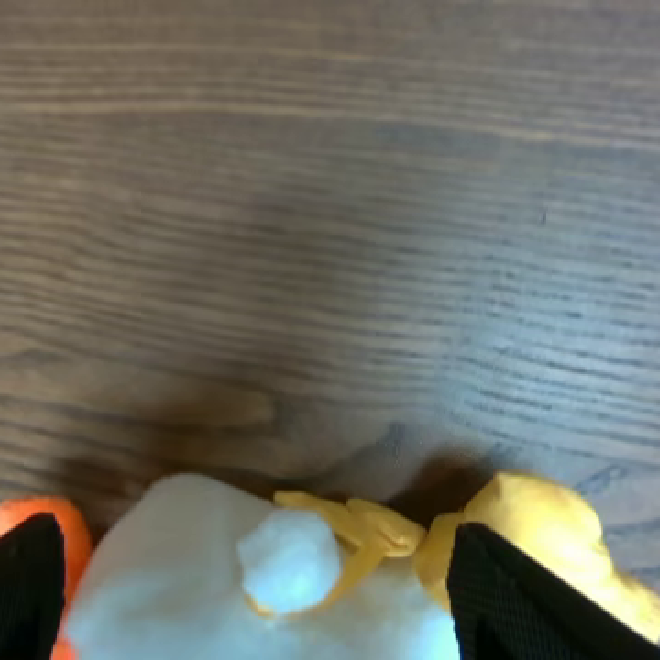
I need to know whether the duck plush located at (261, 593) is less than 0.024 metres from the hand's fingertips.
No.
